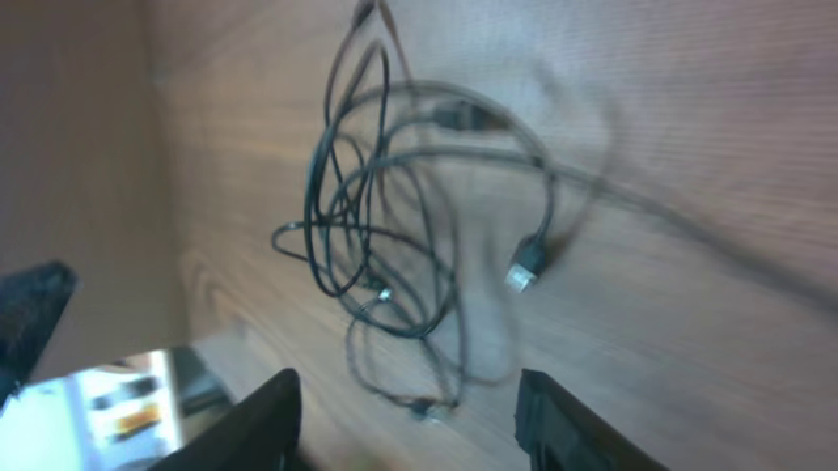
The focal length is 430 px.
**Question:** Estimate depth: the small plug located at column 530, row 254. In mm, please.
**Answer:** The depth is 213 millimetres.

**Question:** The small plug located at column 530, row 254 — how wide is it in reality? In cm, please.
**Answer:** Approximately 1.7 centimetres.

